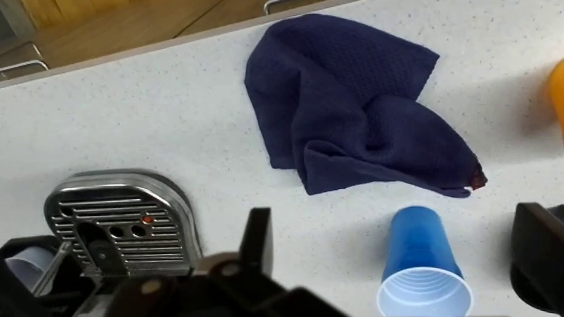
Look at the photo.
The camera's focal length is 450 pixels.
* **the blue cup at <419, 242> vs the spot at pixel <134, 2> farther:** The spot at pixel <134, 2>.
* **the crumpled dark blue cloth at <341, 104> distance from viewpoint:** 425 mm.
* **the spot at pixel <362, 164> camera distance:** 432 mm.
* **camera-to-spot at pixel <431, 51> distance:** 417 mm.
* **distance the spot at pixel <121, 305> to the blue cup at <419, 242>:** 388 mm.
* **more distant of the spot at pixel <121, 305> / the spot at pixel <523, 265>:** The spot at pixel <523, 265>.
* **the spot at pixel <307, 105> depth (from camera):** 411 mm.
